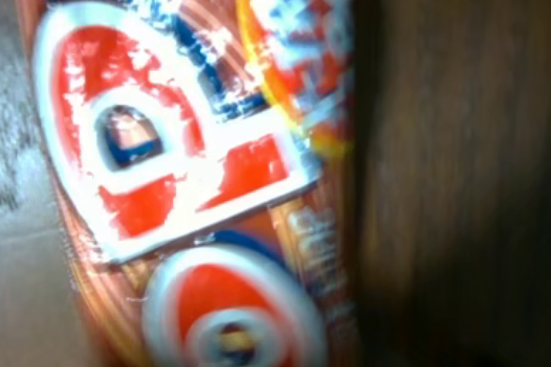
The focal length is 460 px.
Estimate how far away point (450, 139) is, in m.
0.078
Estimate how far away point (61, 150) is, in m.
0.061
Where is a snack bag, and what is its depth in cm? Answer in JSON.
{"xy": [193, 74], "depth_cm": 5.6}
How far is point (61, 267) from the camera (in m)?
0.087
